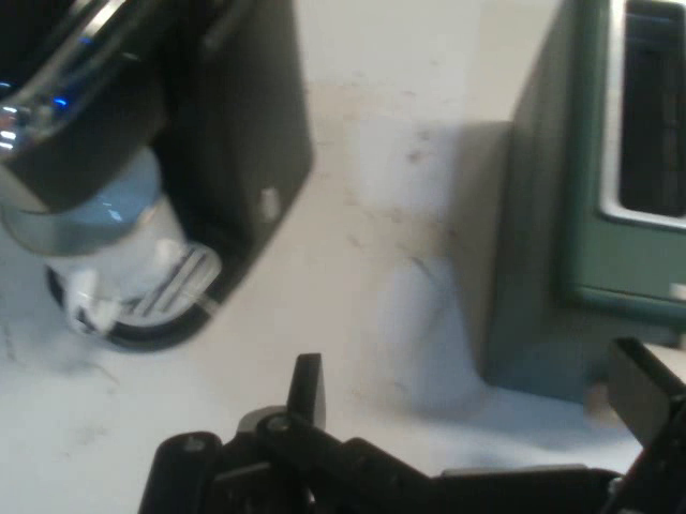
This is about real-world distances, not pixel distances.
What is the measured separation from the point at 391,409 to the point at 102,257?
19.3cm

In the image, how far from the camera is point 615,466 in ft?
1.286

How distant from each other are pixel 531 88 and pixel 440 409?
21.8cm

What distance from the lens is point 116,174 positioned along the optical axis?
0.294m

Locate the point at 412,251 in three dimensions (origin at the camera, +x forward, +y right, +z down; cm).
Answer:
(45.0, 4.7, -0.3)

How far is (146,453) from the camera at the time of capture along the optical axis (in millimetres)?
391

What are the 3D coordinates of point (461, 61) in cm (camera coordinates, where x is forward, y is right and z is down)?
(52.3, 9.4, -15.6)

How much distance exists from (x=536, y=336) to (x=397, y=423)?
0.124m

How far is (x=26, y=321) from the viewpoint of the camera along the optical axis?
425mm

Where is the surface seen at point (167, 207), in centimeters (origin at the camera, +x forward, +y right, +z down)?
(37.6, -10.2, -2.8)

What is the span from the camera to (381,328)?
1.398ft

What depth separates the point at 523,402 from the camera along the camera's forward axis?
406mm

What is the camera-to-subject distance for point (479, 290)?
0.439m

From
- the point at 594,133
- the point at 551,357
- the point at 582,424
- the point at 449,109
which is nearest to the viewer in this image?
the point at 594,133

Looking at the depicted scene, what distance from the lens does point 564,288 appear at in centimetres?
27.5

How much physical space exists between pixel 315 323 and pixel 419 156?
0.499 feet

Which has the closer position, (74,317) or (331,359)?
(74,317)

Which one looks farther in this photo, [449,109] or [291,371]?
[449,109]

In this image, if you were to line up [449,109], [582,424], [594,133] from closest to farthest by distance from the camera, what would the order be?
[594,133] < [582,424] < [449,109]

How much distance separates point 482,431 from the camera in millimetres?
399

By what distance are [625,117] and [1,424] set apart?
1.378ft

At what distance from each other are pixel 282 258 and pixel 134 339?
0.359ft

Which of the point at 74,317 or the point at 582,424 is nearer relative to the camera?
the point at 74,317
